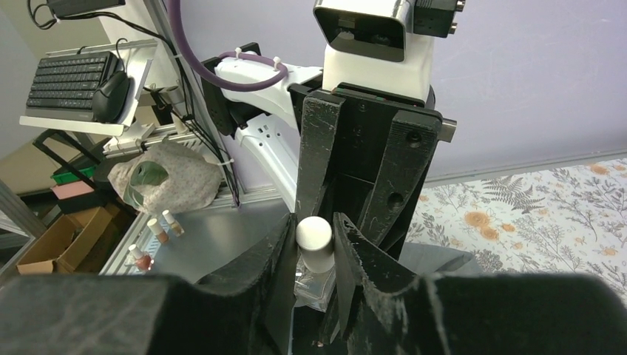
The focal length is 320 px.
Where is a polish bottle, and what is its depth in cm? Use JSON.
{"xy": [142, 258], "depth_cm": 68.4}
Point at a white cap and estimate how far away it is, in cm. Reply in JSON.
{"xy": [153, 225], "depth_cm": 72.3}
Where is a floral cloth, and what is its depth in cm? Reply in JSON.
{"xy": [538, 221], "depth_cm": 60.0}
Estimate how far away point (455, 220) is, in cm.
64.3
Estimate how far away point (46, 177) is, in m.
2.315
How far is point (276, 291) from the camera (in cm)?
7.5
